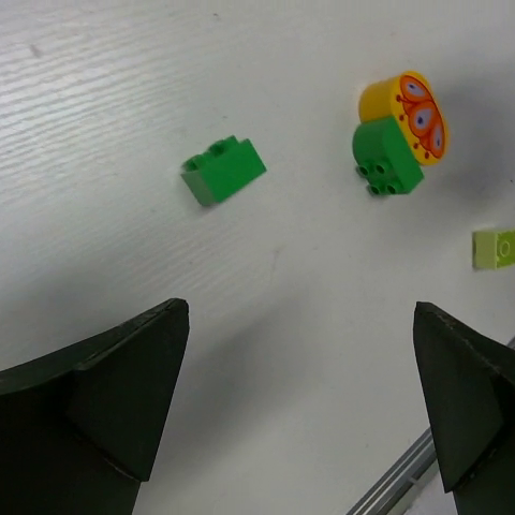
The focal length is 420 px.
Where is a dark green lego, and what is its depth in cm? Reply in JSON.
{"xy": [216, 174], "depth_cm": 20.5}
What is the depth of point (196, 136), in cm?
22.8
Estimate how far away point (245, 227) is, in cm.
24.9
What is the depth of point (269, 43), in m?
0.24
